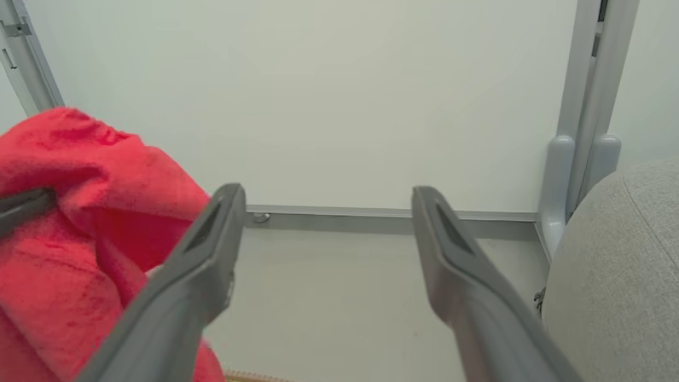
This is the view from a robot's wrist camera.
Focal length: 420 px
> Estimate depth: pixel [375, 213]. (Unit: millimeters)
I'd say 826 millimeters.
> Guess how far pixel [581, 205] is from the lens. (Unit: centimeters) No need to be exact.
Pixel [581, 205] sits about 47 centimeters away.
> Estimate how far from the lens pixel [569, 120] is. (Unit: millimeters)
Looks like 665 millimeters.
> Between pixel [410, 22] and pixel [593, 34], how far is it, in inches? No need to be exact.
My estimate is 10 inches.
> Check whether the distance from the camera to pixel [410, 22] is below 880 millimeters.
Yep
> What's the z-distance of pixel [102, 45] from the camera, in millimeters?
721 millimeters or so.
